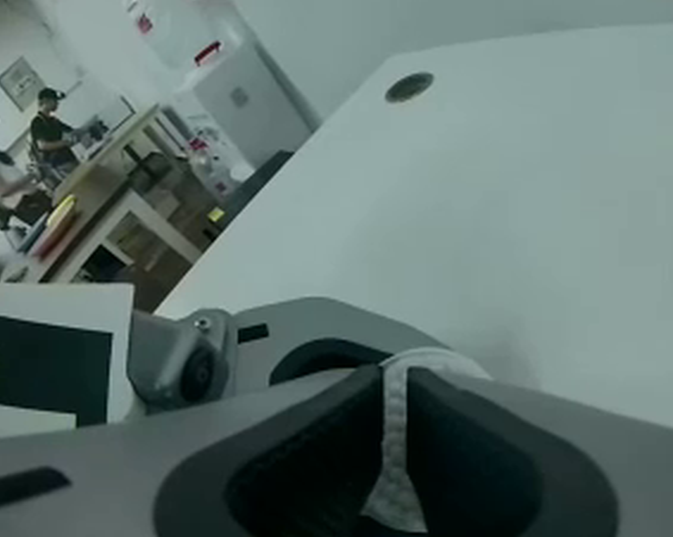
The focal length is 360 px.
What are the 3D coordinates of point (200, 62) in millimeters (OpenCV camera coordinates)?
(-485, -673, 1074)

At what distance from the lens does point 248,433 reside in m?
0.080

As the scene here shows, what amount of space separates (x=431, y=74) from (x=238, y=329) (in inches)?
15.87

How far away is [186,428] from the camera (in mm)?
81

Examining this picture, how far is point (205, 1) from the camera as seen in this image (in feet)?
3.222

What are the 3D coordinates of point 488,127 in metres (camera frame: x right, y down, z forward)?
(0.141, -0.129, 0.296)

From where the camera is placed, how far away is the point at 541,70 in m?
0.295

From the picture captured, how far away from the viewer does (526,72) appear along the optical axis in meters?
0.307

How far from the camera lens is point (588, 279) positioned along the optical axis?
18.2 cm

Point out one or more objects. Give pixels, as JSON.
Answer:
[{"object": "lid", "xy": [393, 457]}]

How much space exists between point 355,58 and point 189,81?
59.9 centimetres

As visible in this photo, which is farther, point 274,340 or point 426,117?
point 426,117

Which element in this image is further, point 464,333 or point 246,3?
point 246,3

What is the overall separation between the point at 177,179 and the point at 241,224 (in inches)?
149.63

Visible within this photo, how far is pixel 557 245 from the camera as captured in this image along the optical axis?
20.4cm

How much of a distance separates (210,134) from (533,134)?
1262mm

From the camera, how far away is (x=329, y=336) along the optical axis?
154 millimetres

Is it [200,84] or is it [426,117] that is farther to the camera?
[200,84]
